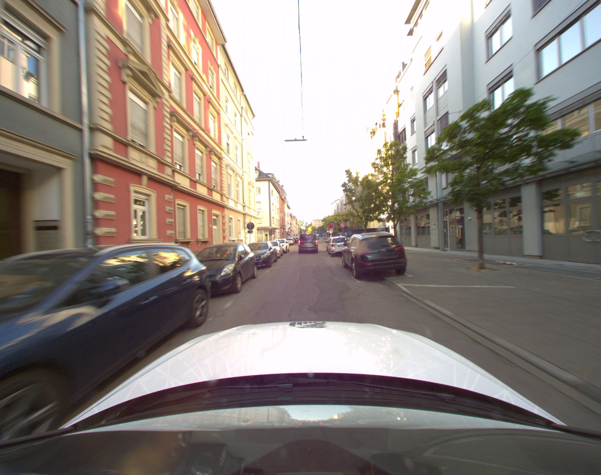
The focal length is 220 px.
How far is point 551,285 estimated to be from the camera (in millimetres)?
5510

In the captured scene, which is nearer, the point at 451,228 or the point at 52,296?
the point at 52,296

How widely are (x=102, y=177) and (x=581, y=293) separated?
1274cm

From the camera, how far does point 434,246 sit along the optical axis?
18.0 meters

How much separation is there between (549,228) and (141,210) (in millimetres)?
16909

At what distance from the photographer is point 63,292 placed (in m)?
2.08

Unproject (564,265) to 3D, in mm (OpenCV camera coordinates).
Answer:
(9092, 1009, 7875)

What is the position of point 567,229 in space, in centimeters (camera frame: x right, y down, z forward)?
(1038, -27, 890)

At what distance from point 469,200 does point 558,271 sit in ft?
10.6

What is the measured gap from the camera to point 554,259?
30.3 ft

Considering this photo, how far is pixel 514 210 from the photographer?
1331 centimetres

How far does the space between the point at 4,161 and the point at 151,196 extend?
4.06 meters

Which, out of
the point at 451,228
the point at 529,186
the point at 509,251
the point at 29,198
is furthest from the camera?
the point at 451,228

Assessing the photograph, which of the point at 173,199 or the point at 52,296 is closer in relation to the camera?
the point at 52,296

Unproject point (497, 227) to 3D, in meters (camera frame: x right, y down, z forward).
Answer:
(10.41, -0.44, 12.12)

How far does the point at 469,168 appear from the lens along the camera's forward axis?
7969mm

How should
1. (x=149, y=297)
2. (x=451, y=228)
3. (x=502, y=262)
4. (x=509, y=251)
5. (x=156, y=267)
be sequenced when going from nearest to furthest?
(x=149, y=297) → (x=156, y=267) → (x=502, y=262) → (x=509, y=251) → (x=451, y=228)

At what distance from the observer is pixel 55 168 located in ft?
19.3

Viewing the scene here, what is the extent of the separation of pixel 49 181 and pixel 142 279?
19.9ft

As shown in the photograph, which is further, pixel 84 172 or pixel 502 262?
pixel 502 262

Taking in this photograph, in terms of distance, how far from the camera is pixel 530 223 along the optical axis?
400 inches

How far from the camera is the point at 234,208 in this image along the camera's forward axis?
20.1 meters

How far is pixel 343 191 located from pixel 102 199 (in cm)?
1909
